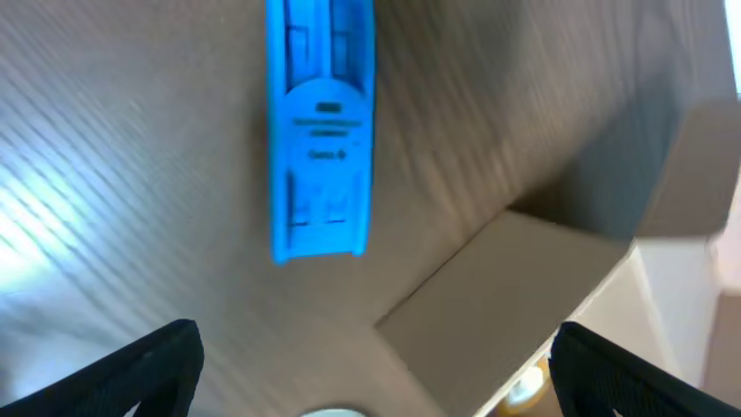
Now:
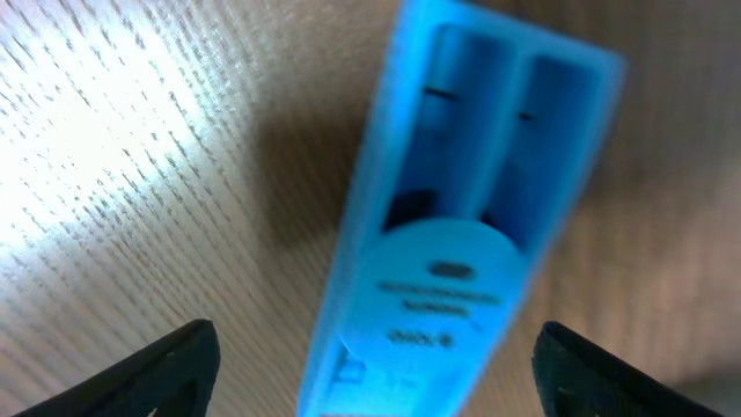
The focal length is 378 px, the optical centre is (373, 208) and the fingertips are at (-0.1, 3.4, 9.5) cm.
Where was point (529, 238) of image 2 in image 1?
[361, 82]
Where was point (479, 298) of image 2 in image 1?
[349, 123]
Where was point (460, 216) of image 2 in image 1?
[322, 76]
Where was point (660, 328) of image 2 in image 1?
[483, 165]
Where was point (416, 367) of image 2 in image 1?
[333, 176]
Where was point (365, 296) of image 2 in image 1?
[289, 129]
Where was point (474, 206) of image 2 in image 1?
[327, 71]
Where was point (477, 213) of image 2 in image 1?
[331, 74]
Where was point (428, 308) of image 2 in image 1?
[324, 133]
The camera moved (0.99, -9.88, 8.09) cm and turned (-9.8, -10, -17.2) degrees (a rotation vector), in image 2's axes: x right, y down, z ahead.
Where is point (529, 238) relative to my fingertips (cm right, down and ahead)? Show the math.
Same point in image 1: (361, 82)
Lens distortion: small
Corrected for the turn = (361, 82) rotated by (9.8, 10, 17.2) degrees = (480, 15)
Disparity in y = 15 - 238 = -223 px
Pixels from centre = 15 - 208 = -193 px
Depth = (focal length * move down - pixels from centre * move ahead) / disparity = (378 * (-9.88) - (-193) * 8.09) / (-223) = (-3734.64 - (-1561.37)) / (-223) = -2173.27 / (-223) = 9.7 cm
Right of the camera = (x - centre x) * depth / focal length = (529 - 373) * 9.7 / 378 = 4.0 cm
Down from the camera = (y - centre y) * depth / focal length = (238 - 208) * 9.7 / 378 = 0.8 cm
From the fingertips = (right, down, depth) - fingertips = (4.0, 0.8, 9.7) - (-0.1, 3.4, 9.5) = (4.1, -2.6, 0.2) cm
Between the fingers? no
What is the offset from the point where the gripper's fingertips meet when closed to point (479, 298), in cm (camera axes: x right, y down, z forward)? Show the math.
Same point in image 1: (349, 123)
Lens distortion: small
Corrected for the turn = (349, 123) rotated by (9.8, 10, 17.2) degrees = (453, 58)
Disparity in y = 58 - 298 = -240 px
Pixels from centre = 58 - 208 = -150 px
Depth = (focal length * move down - pixels from centre * move ahead) / disparity = (378 * (-9.88) - (-150) * 8.09) / (-240) = (-3734.64 - (-1213.5)) / (-240) = -2521.14 / (-240) = 10.5 cm
Right of the camera = (x - centre x) * depth / focal length = (479 - 373) * 10.5 / 378 = 2.9 cm
Down from the camera = (y - centre y) * depth / focal length = (298 - 208) * 10.5 / 378 = 2.5 cm
From the fingertips = (right, down, depth) - fingertips = (2.9, 2.5, 10.5) - (-0.1, 3.4, 9.5) = (3.0, -0.9, 1.0) cm
Between the fingers? maybe
